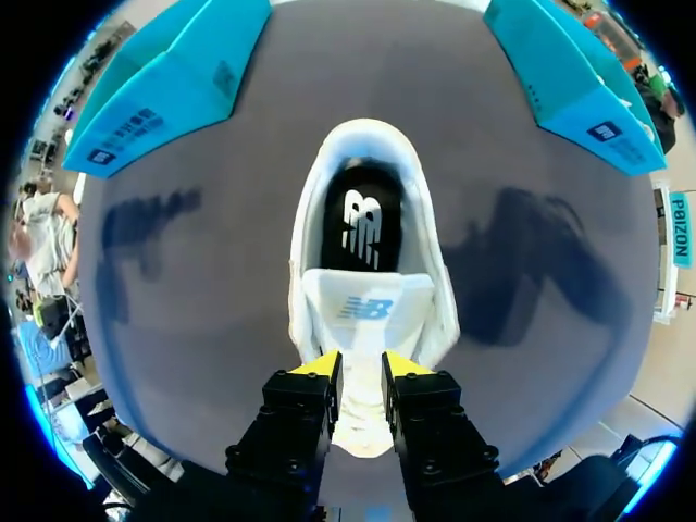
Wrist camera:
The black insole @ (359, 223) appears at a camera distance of 0.17 m.
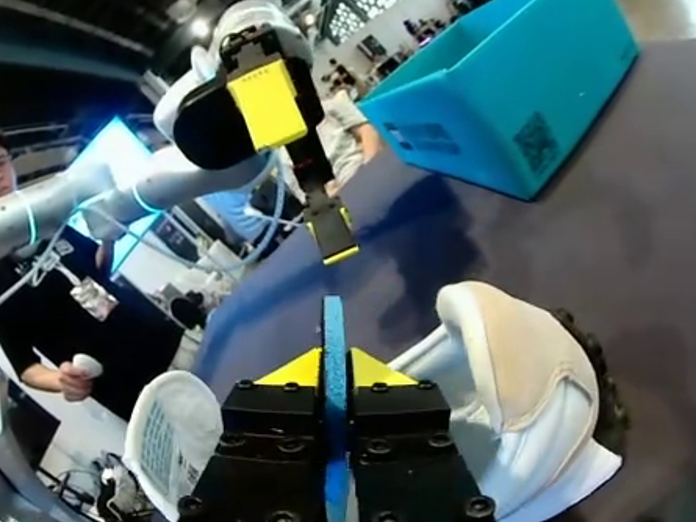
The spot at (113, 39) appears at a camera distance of 3.98 m.
